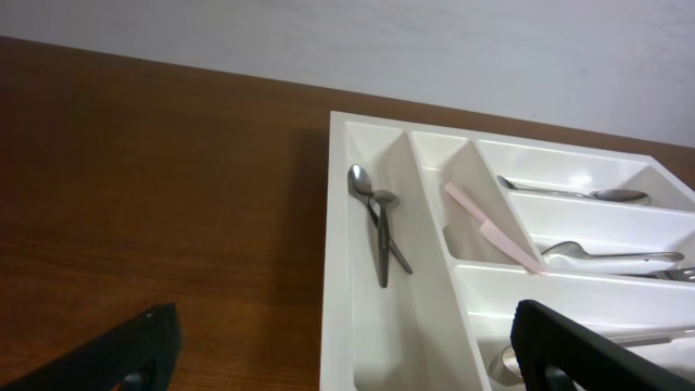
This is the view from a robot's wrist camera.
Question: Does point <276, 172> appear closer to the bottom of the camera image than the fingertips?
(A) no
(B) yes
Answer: A

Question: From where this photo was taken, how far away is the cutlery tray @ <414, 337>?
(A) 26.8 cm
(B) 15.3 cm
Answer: A

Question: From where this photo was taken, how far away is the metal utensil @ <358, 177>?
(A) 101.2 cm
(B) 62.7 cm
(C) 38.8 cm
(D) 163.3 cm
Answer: C

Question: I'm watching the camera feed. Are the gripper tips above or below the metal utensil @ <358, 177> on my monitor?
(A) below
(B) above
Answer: A

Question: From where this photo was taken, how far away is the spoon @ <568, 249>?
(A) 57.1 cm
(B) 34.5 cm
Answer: B

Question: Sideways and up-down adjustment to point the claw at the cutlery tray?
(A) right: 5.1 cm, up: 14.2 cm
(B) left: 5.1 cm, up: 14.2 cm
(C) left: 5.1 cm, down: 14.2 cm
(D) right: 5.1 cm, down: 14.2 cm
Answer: D

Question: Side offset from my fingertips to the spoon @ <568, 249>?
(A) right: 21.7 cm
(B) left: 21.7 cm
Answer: A

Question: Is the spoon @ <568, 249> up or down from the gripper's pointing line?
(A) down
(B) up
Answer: A

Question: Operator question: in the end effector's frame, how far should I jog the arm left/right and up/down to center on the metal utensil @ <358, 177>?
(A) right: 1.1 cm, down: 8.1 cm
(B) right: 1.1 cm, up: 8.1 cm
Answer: A

